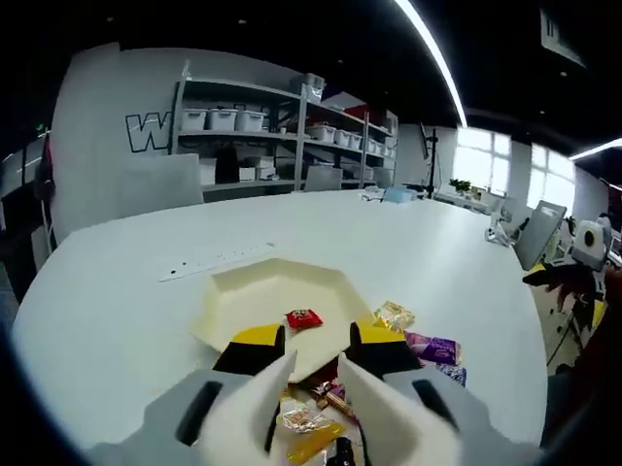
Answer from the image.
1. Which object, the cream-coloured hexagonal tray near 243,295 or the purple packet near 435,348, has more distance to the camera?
the cream-coloured hexagonal tray
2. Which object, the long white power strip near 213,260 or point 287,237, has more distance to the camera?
point 287,237
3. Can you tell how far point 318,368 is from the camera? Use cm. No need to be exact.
14 centimeters
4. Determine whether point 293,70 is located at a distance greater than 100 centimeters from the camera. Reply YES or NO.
YES
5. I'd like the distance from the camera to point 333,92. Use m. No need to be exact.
3.12 meters
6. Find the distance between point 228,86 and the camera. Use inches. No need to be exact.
61 inches
